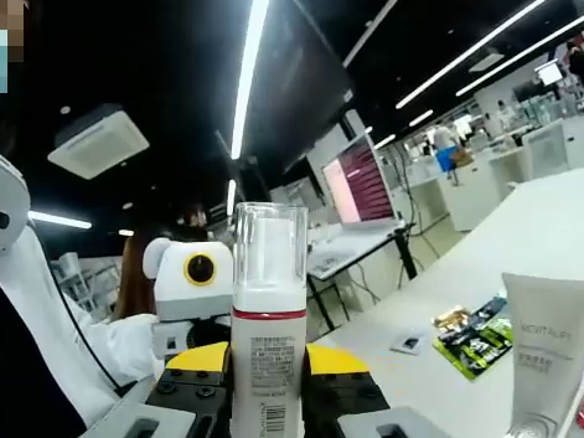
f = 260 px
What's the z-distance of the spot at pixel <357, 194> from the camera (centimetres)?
Around 76.4 centimetres.
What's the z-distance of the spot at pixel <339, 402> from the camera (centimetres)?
Around 6.5 centimetres.
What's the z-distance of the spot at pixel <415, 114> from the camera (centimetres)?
Around 476.9 centimetres.
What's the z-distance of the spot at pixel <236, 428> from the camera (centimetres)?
Around 8.0 centimetres.
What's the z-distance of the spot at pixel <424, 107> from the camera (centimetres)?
Around 469.8 centimetres.
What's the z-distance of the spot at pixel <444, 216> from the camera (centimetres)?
Around 343.8 centimetres.
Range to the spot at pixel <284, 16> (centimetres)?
About 52.4 centimetres.
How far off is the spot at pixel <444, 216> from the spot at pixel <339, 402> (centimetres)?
approx 406.0 centimetres
